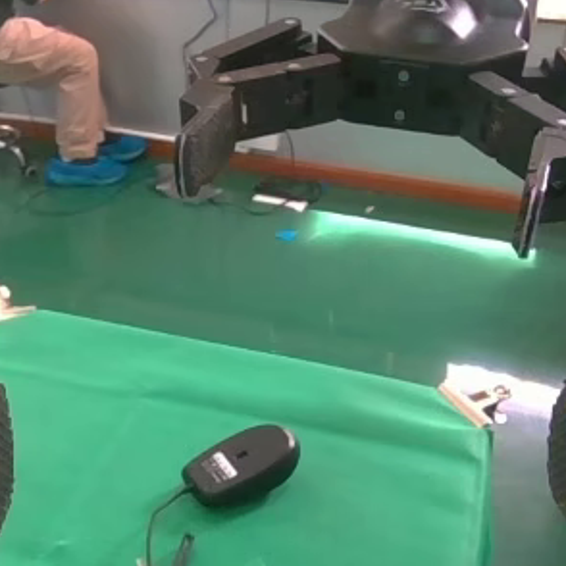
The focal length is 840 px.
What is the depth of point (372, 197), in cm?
330.5
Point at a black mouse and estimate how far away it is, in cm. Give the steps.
Location: (243, 463)
Edges: (190, 494), (296, 441)
Size in the image = √((296 − 190)² + (494 − 441)²) = 119 px
True size ≈ 11.0 cm
Distance = focal length × true size ÷ size in the image = 840 × 11.0 ÷ 119 = 77.6 cm
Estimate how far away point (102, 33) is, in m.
3.309
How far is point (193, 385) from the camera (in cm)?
88.7
